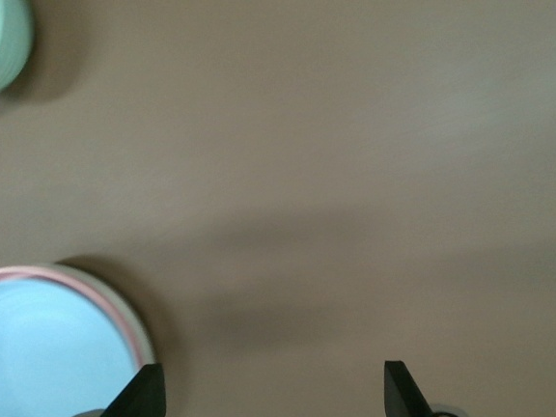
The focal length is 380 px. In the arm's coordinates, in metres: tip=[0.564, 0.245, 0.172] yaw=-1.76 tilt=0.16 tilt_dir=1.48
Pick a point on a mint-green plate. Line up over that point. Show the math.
Mint-green plate: pixel (11, 19)
Where the gripper would land: (316, 275)
Gap right in the image: about -0.232 m
Gap up in the image: about 0.212 m
Image right, in the arm's axes = (cos(yaw), sin(yaw)) = (cos(-1.76), sin(-1.76)) = (-0.188, -0.982)
Image up, in the arm's axes = (-sin(yaw), cos(yaw)) = (0.982, -0.188)
Move = gap right * image right + gap up * image up = -0.232 * (-0.188, -0.982) + 0.212 * (0.982, -0.188) = (0.252, 0.188) m
Target = tip + move = (0.564, 0.245) + (0.252, 0.188) = (0.816, 0.433) m
Length of the move = sqrt(0.252^2 + 0.188^2) = 0.314 m
Already lined up (within 0.02 m)? 0.314 >= 0.02, so no
